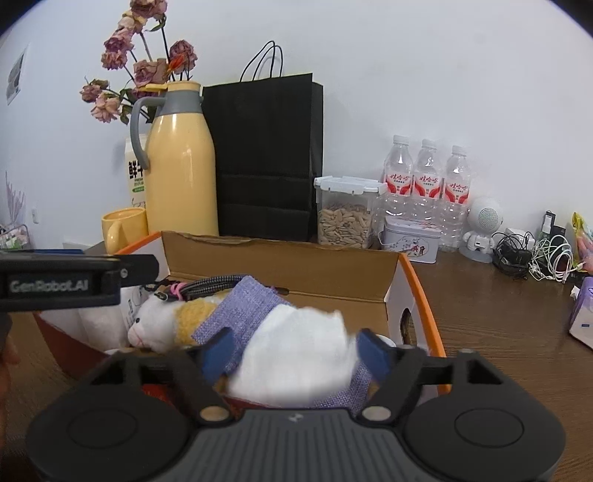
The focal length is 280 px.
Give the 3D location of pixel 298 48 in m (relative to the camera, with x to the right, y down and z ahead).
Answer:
(0.003, -0.490, 0.475)

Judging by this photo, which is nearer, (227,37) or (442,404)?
(442,404)

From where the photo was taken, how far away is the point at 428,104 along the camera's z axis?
0.456 metres

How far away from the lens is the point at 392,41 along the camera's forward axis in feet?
1.365

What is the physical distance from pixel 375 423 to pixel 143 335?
22.3cm

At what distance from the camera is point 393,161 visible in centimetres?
50.3

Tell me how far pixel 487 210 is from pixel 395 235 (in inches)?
8.73

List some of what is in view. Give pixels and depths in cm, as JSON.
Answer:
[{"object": "cardboard box", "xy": [281, 259], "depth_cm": 33.6}, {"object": "purple fabric pouch", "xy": [241, 311], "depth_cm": 21.1}, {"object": "worktop", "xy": [500, 315], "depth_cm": 30.8}]

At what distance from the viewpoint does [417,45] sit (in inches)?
15.86

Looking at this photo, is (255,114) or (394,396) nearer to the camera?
(394,396)

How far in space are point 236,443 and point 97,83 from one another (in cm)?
80.0

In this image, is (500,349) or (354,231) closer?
(500,349)

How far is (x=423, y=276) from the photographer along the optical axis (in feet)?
1.372

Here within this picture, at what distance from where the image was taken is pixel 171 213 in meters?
0.431

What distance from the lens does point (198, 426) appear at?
5.2cm

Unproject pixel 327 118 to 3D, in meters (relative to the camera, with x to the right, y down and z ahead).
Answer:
(0.065, -0.322, 0.530)

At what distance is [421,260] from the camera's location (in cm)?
46.4

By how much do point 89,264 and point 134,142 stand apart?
36.8cm
